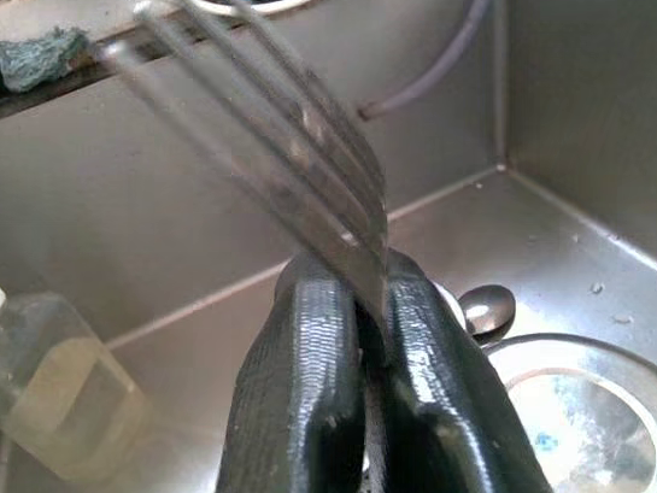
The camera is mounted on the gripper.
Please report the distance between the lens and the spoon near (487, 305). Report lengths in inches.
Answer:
14.4 inches
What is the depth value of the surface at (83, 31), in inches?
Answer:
12.3 inches
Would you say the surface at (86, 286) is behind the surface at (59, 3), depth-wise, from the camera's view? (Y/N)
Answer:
Y
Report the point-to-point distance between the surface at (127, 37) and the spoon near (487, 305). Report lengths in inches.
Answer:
12.8 inches
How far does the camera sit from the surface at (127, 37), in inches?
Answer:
12.6 inches
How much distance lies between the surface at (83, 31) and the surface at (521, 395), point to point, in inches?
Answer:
14.6 inches
